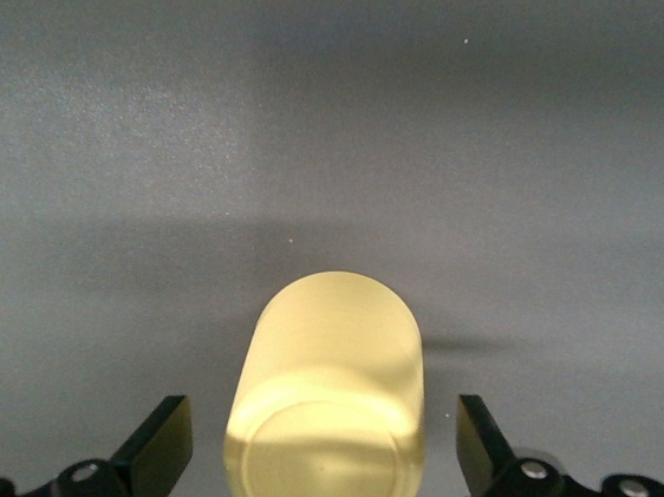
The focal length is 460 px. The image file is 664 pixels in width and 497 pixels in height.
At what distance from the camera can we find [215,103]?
195 mm

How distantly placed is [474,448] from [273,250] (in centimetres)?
11.6

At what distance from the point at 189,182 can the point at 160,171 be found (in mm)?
14

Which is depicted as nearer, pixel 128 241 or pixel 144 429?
pixel 144 429

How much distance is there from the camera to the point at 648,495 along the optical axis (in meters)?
0.091

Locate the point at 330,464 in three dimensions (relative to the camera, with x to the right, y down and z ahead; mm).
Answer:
(0, 58, 123)

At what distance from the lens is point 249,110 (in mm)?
195

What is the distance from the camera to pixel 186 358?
21.3 cm

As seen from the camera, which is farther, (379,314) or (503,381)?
(503,381)

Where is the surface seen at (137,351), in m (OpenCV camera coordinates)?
(-0.090, 0.048, 0.214)

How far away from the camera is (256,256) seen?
20.4 cm

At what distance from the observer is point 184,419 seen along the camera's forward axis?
0.147 metres

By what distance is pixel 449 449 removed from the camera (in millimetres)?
214

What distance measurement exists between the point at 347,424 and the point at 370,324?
4.3 cm

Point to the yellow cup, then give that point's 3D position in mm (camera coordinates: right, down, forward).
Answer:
[324, 409], at (-2, 43, 121)

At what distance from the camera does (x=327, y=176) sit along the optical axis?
19.8 centimetres

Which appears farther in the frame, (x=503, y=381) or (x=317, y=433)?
(x=503, y=381)

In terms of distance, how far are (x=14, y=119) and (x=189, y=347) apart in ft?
0.411
